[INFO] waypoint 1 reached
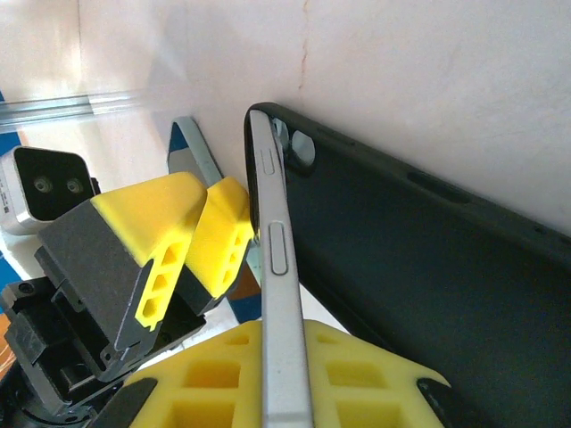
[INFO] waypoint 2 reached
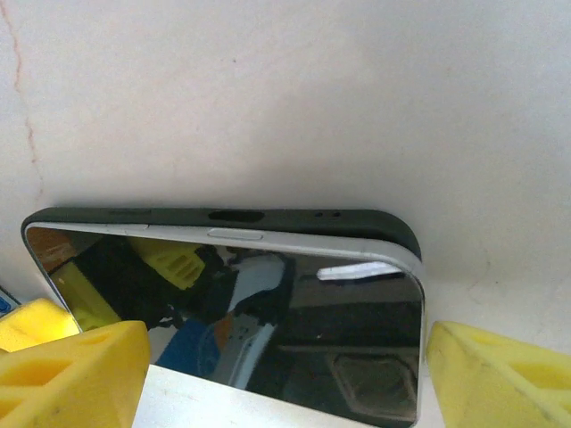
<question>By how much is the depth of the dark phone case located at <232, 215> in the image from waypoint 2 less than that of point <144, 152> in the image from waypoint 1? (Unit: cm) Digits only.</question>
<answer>28.8</answer>
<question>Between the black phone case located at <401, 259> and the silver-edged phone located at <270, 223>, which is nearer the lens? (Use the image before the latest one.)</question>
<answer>silver-edged phone</answer>
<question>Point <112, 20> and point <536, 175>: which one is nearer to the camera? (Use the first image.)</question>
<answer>point <536, 175></answer>
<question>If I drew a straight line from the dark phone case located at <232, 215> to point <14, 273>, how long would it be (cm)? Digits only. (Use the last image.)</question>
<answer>14.3</answer>
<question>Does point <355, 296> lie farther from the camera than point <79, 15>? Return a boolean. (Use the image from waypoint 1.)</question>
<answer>False</answer>
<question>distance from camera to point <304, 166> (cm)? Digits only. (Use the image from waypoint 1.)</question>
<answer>13.0</answer>
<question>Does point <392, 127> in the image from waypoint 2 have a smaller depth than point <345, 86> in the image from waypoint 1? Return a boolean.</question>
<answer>True</answer>
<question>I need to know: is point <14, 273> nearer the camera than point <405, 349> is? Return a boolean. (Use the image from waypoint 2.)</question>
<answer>False</answer>
